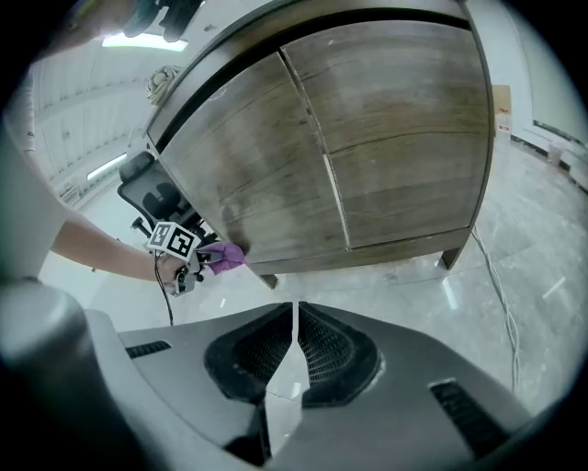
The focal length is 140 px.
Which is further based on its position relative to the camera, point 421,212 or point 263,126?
point 421,212

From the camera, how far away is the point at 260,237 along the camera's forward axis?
399 millimetres

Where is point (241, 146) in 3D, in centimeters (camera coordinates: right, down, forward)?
(-10.7, -17.0, 23.3)

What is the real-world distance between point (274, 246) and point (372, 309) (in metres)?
0.403

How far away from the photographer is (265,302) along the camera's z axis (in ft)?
2.010

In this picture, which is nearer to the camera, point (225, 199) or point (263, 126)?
point (263, 126)

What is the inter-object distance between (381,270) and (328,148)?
1.604 feet

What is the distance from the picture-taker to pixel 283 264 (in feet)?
1.536

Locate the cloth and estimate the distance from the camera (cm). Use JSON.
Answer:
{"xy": [228, 256], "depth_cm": 40.5}

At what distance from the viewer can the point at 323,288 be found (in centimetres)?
54.7

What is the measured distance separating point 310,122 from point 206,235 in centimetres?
115.8

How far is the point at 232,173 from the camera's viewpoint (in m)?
0.274

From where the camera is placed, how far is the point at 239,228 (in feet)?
1.272

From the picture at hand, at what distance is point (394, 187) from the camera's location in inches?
9.31

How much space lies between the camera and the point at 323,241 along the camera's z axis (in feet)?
1.210

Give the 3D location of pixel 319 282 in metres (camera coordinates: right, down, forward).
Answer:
(0.099, 0.208, 0.572)

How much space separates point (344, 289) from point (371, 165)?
17.74 inches

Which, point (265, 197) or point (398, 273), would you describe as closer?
point (265, 197)
